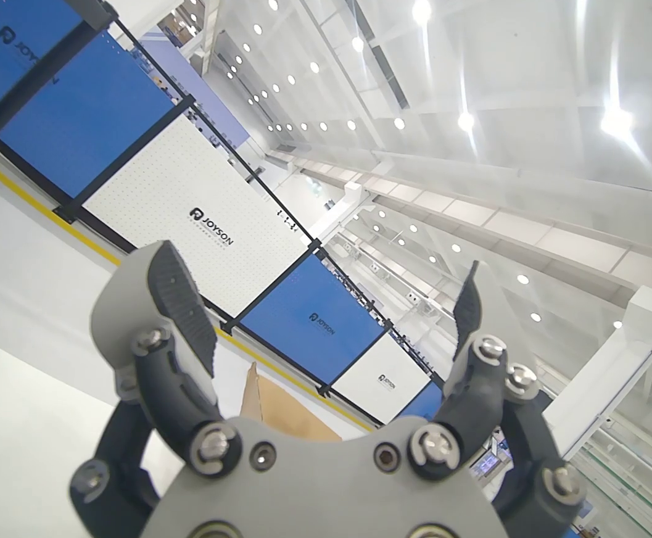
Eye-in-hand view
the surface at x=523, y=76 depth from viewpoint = 595.6cm
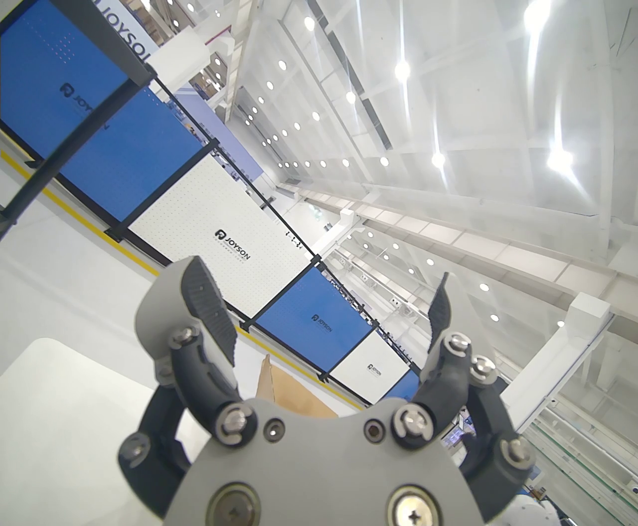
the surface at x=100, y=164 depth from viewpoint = 176.8cm
